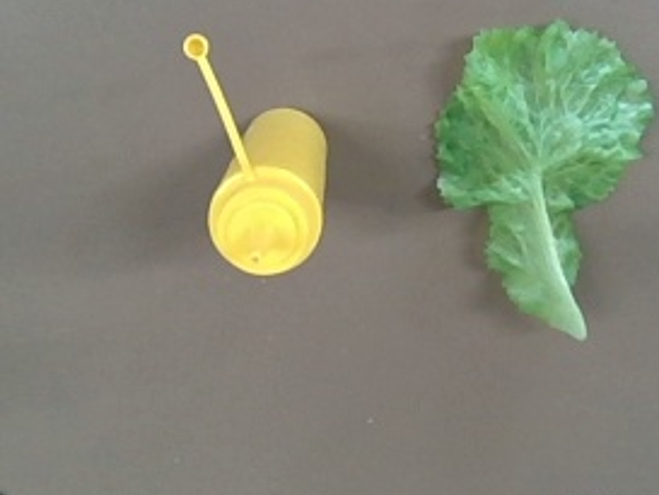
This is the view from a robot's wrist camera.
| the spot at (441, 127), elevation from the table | 0.0 inches |
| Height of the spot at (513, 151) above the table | 0.8 inches |
